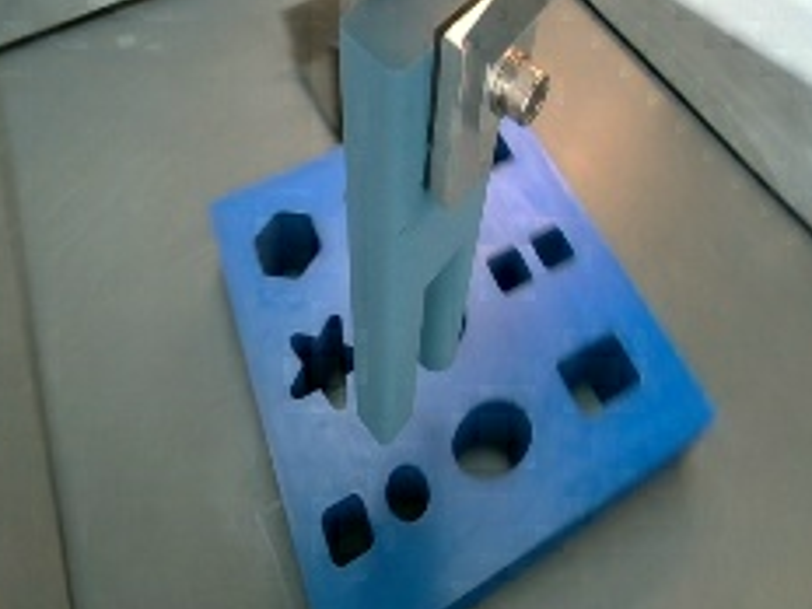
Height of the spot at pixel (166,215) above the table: 0 millimetres
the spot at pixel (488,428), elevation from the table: 23 millimetres
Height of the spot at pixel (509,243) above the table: 50 millimetres
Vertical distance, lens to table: 329 millimetres
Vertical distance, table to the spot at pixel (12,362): 16 millimetres
